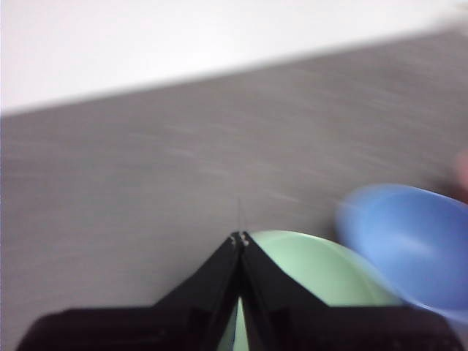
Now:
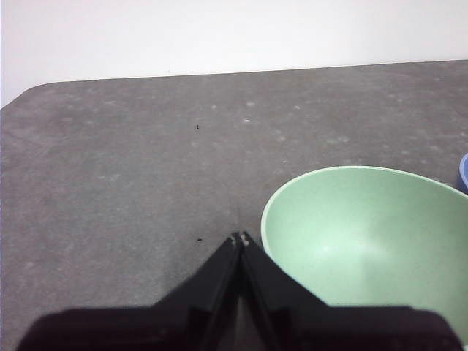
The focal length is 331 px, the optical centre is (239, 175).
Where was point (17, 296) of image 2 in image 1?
out of view
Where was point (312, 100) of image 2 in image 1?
[230, 117]
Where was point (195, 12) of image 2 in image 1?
[101, 33]
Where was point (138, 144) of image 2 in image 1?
[70, 198]
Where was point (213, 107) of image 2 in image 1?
[138, 137]
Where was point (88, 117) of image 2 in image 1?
[11, 168]
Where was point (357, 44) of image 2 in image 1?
[265, 45]
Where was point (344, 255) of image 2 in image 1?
hidden
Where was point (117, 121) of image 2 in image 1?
[42, 169]
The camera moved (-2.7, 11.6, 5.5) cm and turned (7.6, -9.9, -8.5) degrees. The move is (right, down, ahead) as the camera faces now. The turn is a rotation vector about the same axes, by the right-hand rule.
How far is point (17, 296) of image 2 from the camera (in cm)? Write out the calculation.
Same point in image 1: out of view, so can't triangulate
Depth by eye ≈ 26.0 cm
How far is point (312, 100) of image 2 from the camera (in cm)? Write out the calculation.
Same point in image 1: (230, 117)
Lens distortion: small
Corrected for the turn = (230, 117) rotated by (-7.6, 9.9, 8.5) degrees = (293, 165)
Shift in y = 165 − 100 = 65 px
Pixels from centre = 165 − 175 = -10 px
Depth = (focal length × move down − pixels from centre × move ahead) ÷ shift = (331 × 11.6 − (-10) × 5.5) ÷ 65 = (3839.6 − (-55)) ÷ 65 = 3894.6 ÷ 65 = 59.9 cm
